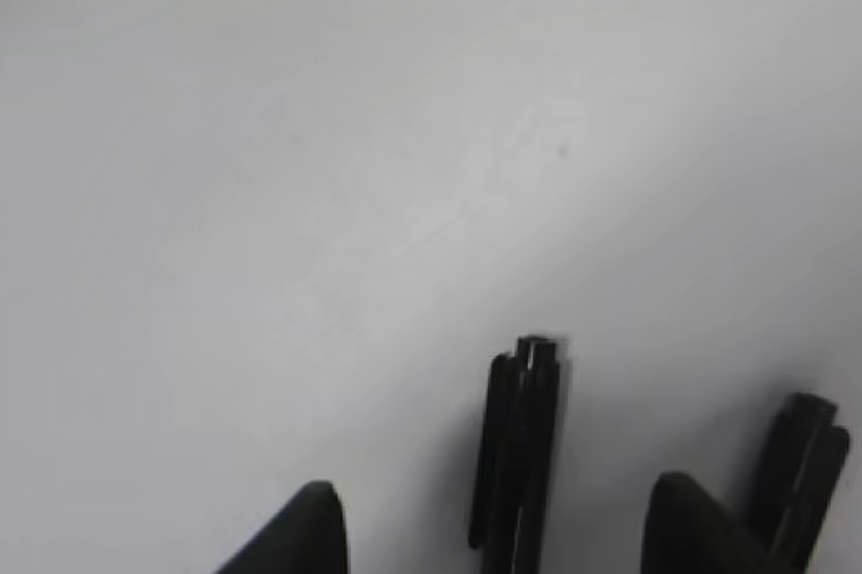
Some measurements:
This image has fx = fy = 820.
How far do I need to slide sideways to line up with the black pen at 525,379?
0.6 cm to the right
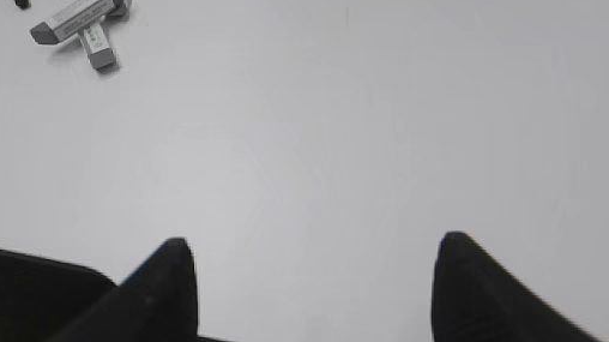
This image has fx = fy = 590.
How far do I need to slide sideways to line up with the eraser at 101,0?
13.9 cm to the left
